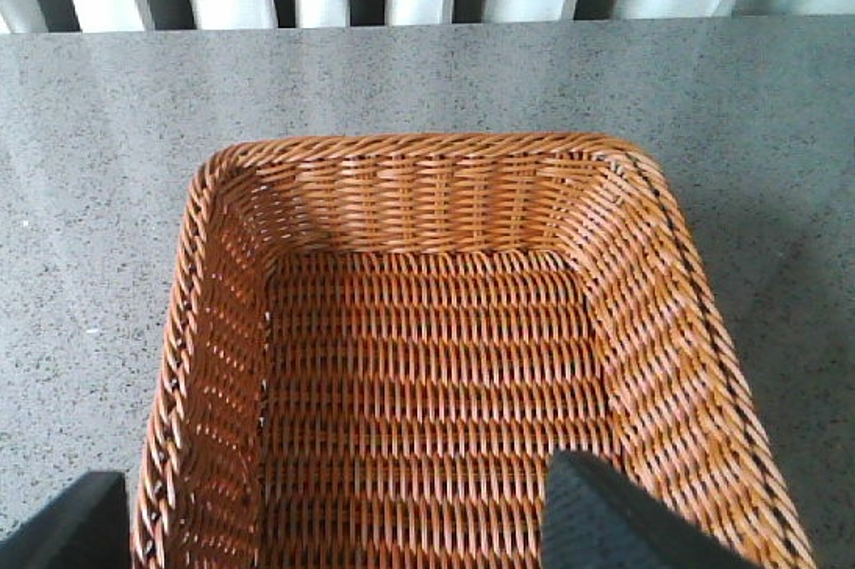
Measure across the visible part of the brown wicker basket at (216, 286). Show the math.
True size ≈ 24.4 cm
Edges: (147, 428), (761, 428)
Apparent size = 761 − 147 = 614 px
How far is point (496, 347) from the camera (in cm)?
39.5
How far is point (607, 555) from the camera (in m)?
0.095
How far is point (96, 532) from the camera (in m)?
0.097
